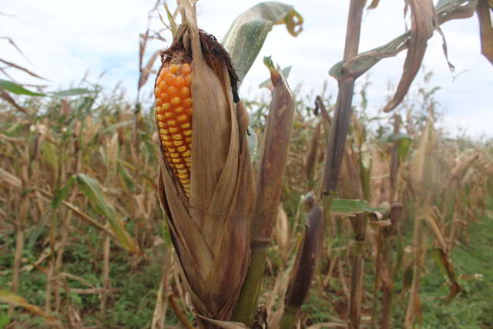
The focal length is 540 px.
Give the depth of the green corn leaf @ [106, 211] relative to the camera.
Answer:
131.3 cm
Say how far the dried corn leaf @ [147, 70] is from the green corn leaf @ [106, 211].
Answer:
63.6 cm
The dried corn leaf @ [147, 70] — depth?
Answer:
178.7 cm
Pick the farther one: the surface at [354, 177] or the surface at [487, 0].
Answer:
the surface at [354, 177]
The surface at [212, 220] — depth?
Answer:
81.0 cm
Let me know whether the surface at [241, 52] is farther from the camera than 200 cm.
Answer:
no
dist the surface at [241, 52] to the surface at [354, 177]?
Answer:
53.6 cm
